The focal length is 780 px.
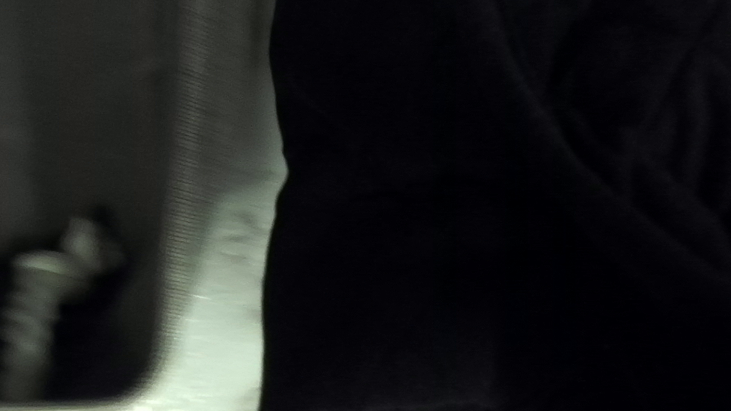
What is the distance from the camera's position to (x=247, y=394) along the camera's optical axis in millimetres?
400

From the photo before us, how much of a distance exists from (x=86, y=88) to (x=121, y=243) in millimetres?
76

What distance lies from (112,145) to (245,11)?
0.092m

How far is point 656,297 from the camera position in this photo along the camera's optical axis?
0.128 meters

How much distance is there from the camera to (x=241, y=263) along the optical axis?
397mm

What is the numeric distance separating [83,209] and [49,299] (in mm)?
48

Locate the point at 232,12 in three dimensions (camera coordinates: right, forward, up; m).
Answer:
(-0.064, 0.389, 0.093)

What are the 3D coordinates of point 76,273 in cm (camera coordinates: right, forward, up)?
(-13.6, 37.0, -3.2)

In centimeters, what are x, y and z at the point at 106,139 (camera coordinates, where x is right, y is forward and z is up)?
(-12.5, 38.5, 3.2)

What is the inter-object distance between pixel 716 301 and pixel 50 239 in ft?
1.104

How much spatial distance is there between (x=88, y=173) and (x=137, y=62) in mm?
59

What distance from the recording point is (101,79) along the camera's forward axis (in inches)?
15.10

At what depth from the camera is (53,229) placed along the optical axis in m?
0.384

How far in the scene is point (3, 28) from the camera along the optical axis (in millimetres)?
378

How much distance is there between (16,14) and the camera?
378 mm

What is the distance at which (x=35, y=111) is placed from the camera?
0.381 meters

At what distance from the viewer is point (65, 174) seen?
383mm
